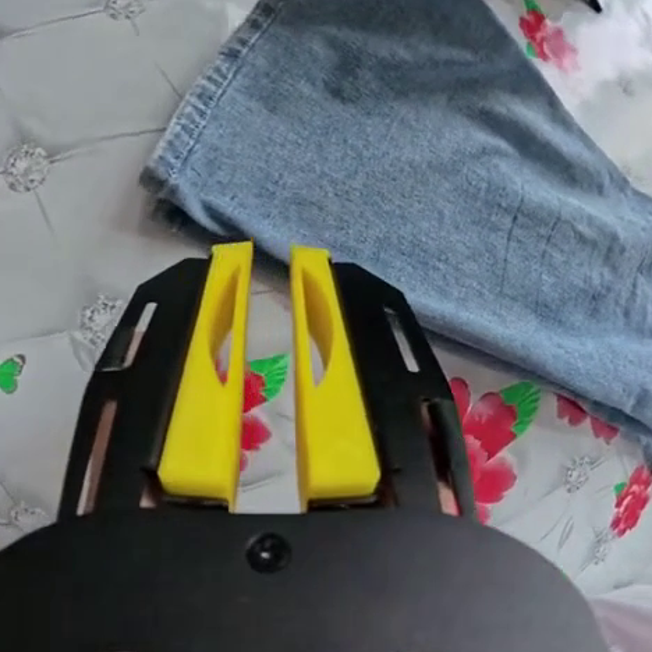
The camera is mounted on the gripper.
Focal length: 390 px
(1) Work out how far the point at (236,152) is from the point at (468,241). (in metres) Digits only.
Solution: 0.298
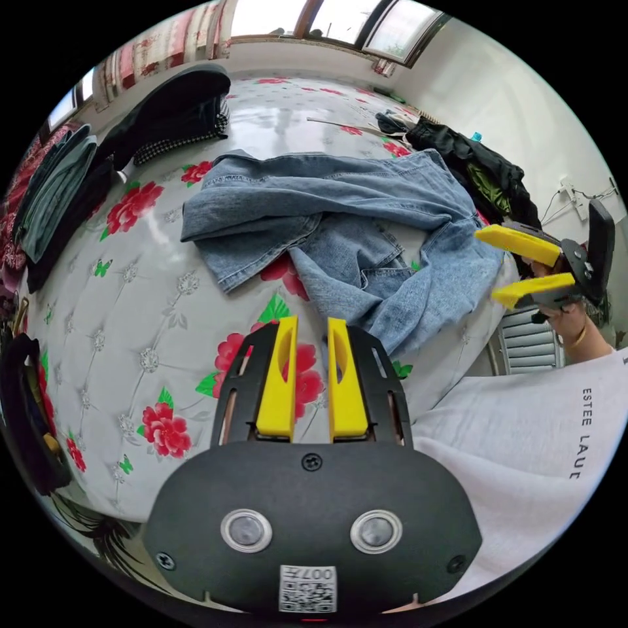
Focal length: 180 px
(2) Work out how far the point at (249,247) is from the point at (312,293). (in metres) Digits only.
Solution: 0.197
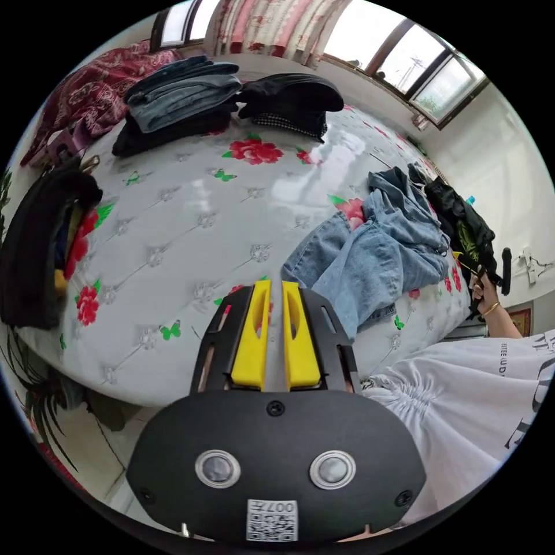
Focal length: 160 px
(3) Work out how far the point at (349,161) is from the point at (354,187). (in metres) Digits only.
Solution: 0.262
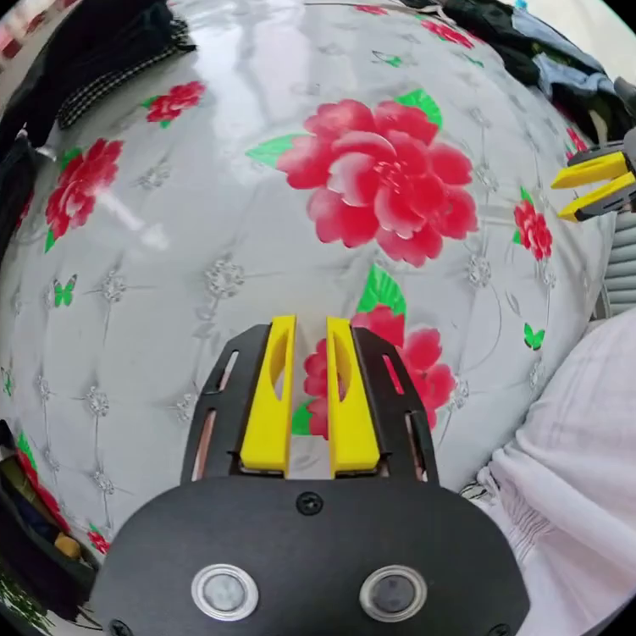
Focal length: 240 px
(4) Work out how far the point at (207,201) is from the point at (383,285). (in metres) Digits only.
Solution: 0.313
